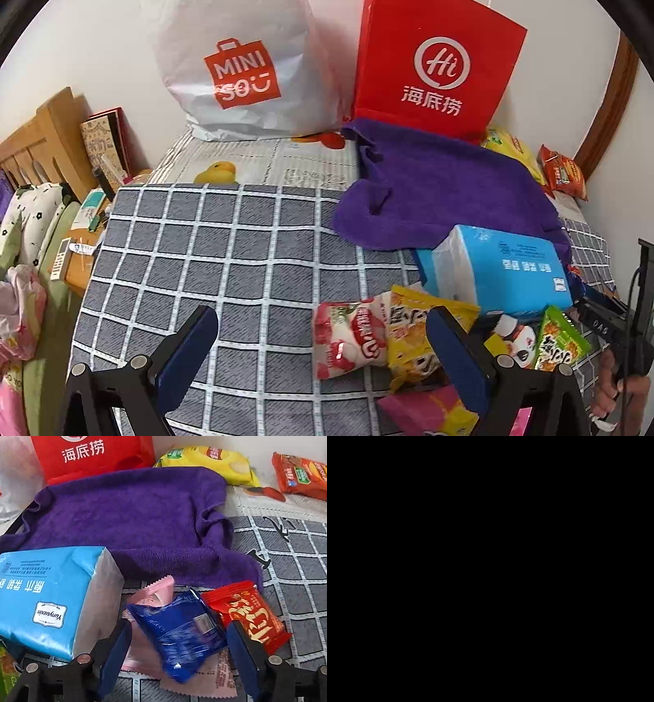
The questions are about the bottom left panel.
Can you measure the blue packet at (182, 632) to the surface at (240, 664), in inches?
1.6 in
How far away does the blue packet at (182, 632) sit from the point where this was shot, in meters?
0.110 m
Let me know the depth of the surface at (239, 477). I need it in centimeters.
27.1 cm
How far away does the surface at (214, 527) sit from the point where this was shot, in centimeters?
16.5 cm
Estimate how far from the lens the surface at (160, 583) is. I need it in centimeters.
13.3 cm
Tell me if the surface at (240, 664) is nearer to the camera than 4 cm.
no
